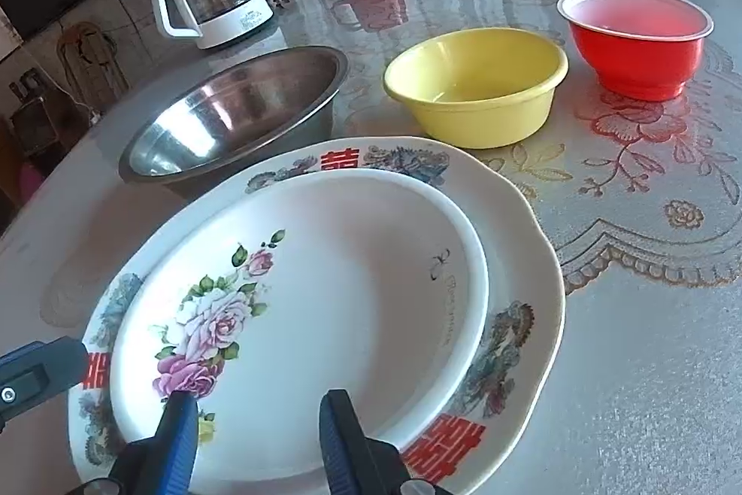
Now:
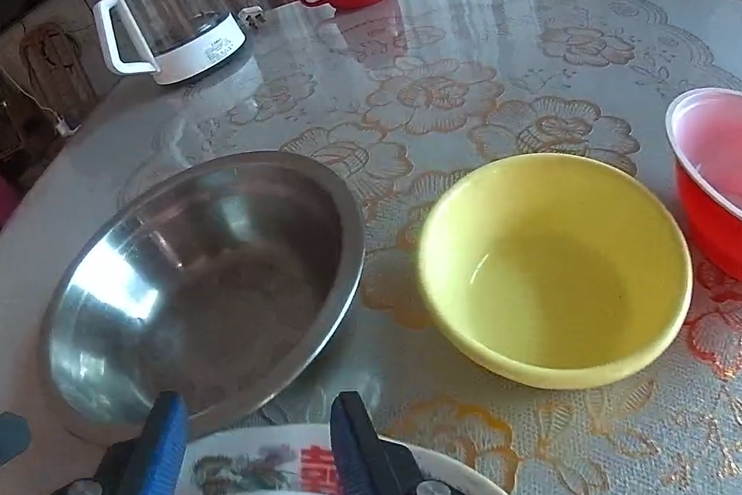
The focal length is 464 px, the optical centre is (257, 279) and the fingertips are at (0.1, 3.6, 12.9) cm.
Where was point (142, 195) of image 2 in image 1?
[208, 79]
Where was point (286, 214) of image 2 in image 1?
[308, 87]
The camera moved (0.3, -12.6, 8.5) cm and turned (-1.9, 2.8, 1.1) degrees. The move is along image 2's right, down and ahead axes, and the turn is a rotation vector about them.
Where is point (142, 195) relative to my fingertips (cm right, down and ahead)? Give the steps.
In image 1: (208, 79)
Lens distortion: too large to triangulate
Depth ≈ 26.8 cm
Right of the camera ≈ -6.9 cm
Down from the camera ≈ -5.0 cm
Offset = (right, down, depth) − fingertips = (-6.9, -5.0, 26.8) − (0.1, 3.6, 12.9) = (-7.0, -8.6, 13.9) cm
Between the fingers? no
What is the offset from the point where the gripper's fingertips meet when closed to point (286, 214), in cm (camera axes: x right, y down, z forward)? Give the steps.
In image 1: (308, 87)
Lens distortion: too large to triangulate
Depth ≈ 23.2 cm
Right of the camera = (x − centre x) × depth / focal length = (286 − 257) × 23.2 / 464 = 1.4 cm
Down from the camera = (y − centre y) × depth / focal length = (214 − 279) × 23.2 / 464 = -3.2 cm
Offset = (right, down, depth) − fingertips = (1.4, -3.2, 23.2) − (0.1, 3.6, 12.9) = (1.3, -6.8, 10.3) cm
Between the fingers? no
